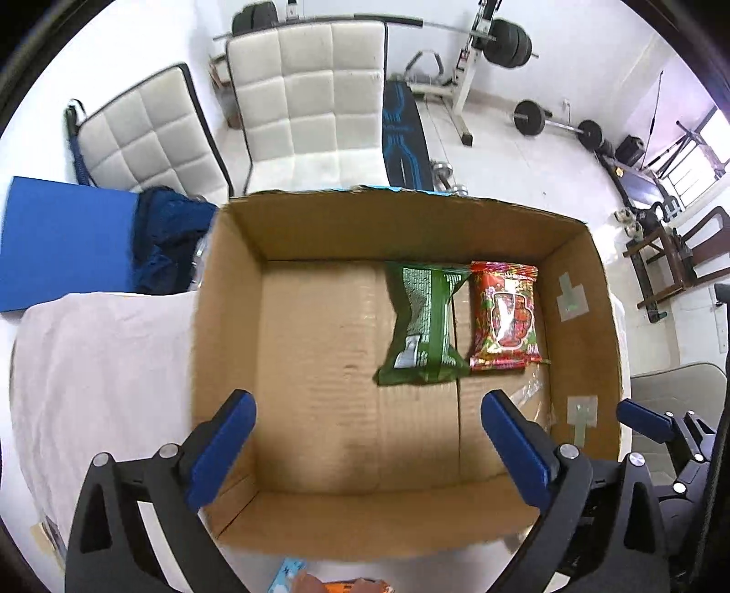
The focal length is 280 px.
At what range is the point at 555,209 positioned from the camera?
125.8 centimetres

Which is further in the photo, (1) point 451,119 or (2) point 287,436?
(1) point 451,119

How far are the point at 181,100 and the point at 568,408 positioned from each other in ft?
2.899

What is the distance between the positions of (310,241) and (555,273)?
0.263 m

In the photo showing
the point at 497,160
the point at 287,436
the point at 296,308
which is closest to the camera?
the point at 287,436

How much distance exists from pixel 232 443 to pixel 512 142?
2.004 m

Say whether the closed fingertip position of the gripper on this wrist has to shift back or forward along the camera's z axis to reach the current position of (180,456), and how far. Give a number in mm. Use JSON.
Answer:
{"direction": "back", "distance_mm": 68}

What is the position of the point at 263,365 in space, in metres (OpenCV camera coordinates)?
(-0.098, 0.055, 0.254)

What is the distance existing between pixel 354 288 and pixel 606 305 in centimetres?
25.0

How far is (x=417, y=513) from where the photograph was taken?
7.02 inches

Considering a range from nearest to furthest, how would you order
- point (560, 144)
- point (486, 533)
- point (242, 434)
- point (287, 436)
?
point (242, 434) < point (486, 533) < point (287, 436) < point (560, 144)

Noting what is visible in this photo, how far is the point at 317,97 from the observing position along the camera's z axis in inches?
22.16

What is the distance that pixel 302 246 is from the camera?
25.5 cm

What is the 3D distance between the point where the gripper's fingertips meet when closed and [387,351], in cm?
13.7

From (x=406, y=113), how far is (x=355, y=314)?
4.276 ft

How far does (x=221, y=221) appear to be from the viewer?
183mm

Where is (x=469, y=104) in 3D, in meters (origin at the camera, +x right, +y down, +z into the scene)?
(0.738, -1.449, 1.513)

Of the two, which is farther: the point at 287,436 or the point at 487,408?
the point at 287,436

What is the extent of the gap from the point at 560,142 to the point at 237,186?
2268mm

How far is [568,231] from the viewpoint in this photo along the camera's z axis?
8.63 inches

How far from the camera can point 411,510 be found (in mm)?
184

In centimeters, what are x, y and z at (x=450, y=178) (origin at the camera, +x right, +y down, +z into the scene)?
(39.7, -61.2, 118.7)

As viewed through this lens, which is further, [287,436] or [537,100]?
[537,100]

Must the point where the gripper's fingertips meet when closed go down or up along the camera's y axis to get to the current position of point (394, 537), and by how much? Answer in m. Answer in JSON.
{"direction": "down", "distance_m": 0.122}

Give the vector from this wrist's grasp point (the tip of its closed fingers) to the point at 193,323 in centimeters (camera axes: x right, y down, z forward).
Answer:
(-11.1, -2.5, 2.7)

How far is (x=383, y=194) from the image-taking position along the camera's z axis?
190mm

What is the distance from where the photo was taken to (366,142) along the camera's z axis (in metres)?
0.711
